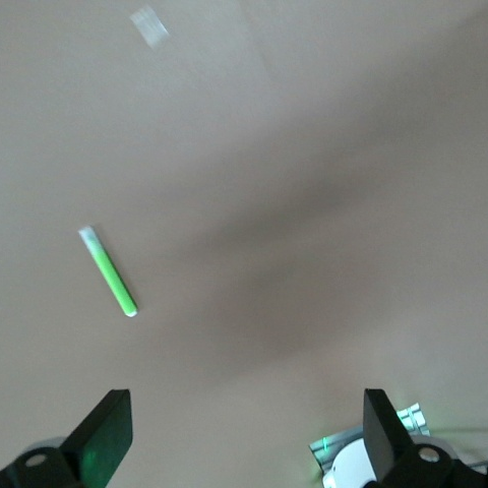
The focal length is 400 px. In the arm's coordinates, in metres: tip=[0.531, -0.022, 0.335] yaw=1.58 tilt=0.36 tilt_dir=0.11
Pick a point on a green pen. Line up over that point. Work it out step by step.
Green pen: pixel (104, 263)
Spot straight below the gripper: (252, 178)
Error right in the picture ≈ -0.193 m
Error up in the picture ≈ -0.100 m
Picture right, in the arm's axes = (cos(yaw), sin(yaw)) = (cos(1.58), sin(1.58)) = (-0.009, 1.000)
Picture up, in the arm's axes = (-sin(yaw), cos(yaw)) = (-1.000, -0.009)
Move = error right × picture right + error up × picture up = -0.193 × (-0.009, 1.000) + (-0.100) × (-1.000, -0.009) = (0.102, -0.192) m
Target = tip + move = (0.531, -0.022) + (0.102, -0.192) = (0.633, -0.214) m
Distance to move = √(0.102² + (-0.192)²) = 0.217 m
Lined up already (within 0.02 m)? 0.217 ≥ 0.02, so no
